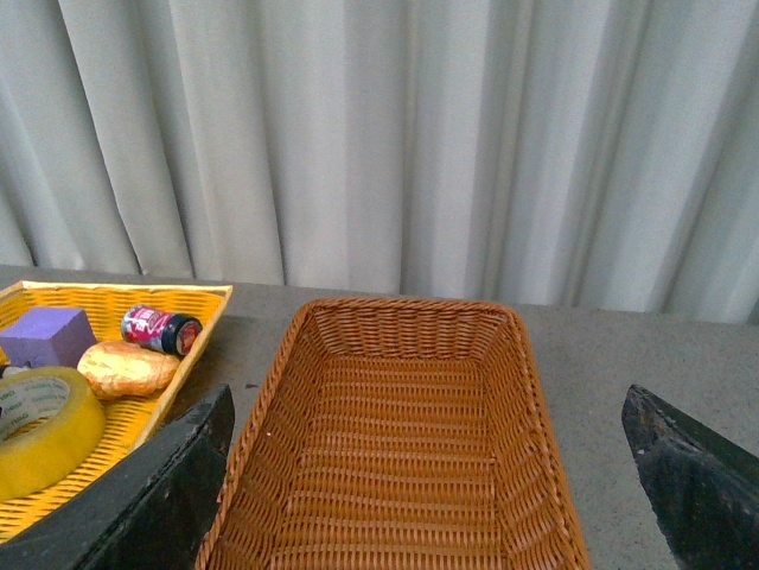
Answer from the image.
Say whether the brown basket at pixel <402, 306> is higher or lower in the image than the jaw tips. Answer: higher
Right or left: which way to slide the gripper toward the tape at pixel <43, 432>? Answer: left
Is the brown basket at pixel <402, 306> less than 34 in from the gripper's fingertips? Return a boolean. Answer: true
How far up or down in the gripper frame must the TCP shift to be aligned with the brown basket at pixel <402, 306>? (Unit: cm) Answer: down: 20.7
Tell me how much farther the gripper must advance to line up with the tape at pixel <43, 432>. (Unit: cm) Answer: 20.1
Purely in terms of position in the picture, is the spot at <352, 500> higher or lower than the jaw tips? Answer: lower
